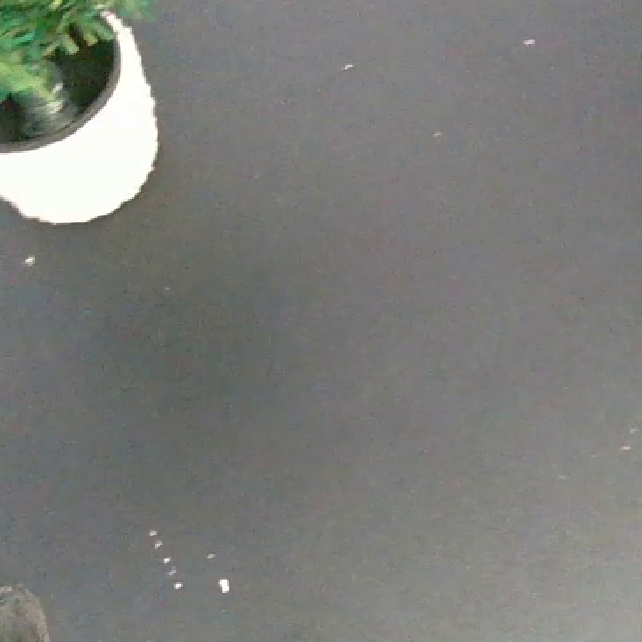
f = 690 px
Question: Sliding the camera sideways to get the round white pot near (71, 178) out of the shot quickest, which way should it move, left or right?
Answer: right

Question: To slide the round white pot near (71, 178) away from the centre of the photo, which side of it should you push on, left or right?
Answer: right

